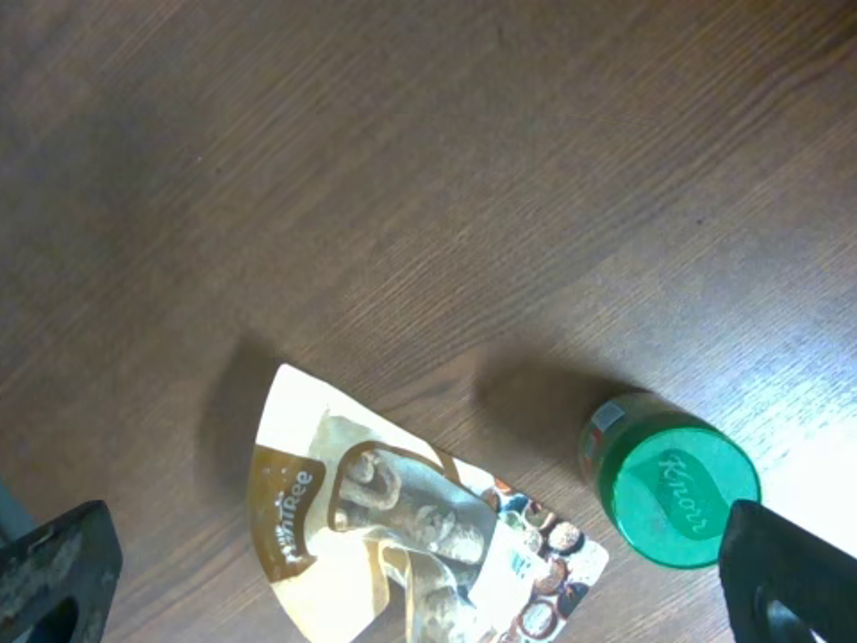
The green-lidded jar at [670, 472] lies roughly 19.5 cm from the fingertips.
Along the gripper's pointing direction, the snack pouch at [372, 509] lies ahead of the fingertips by 17.0 cm.
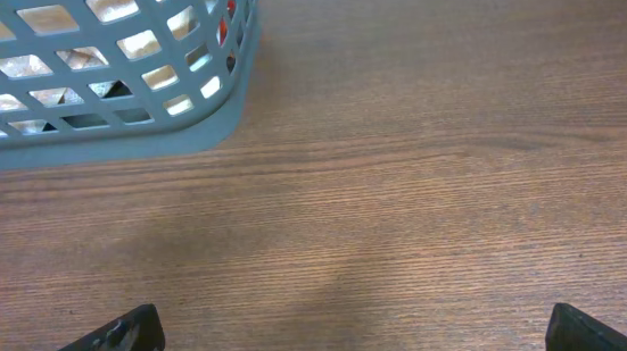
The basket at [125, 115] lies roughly 24.4 cm from the fingertips.
